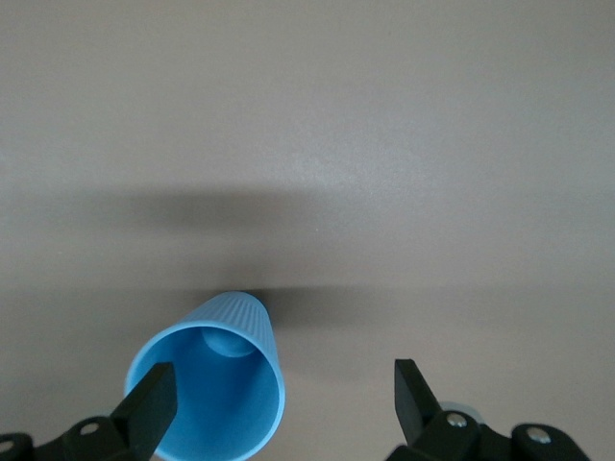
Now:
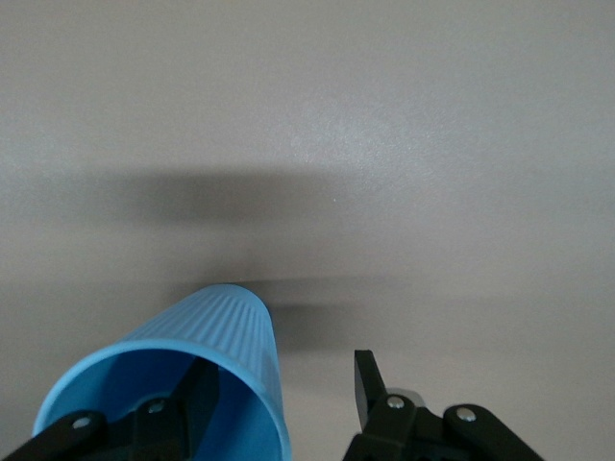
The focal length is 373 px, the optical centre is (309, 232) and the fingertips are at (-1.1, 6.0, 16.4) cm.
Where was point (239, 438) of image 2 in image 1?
[249, 396]
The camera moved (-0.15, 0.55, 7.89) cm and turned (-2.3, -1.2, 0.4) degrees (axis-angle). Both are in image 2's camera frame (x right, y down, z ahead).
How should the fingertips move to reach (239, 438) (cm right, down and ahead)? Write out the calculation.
In image 1: (249, 396)
Lens distortion: small
Corrected for the turn = (249, 396) rotated by (2.3, 1.2, -0.4) degrees = (259, 378)
Disparity in y = 378 − 438 = -60 px
Pixels from centre = 378 − 232 = 146 px
Depth = (focal length × move down − pixels from centre × move ahead) / disparity = (373 × 0.55 − 146 × 7.89) / (-60) = (205.15 − 1151.94) / (-60) = -946.79 / (-60) = 15.8 cm
Right of the camera = (x − centre x) × depth / focal length = (239 − 309) × 15.8 / 373 = -3.0 cm
Down from the camera = (y − centre y) × depth / focal length = (438 − 232) × 15.8 / 373 = 8.7 cm
Offset = (right, down, depth) − fingertips = (-3.0, 8.7, 15.8) − (-1.1, 6.0, 16.4) = (-1.9, 2.7, -0.6) cm
Between the fingers? no
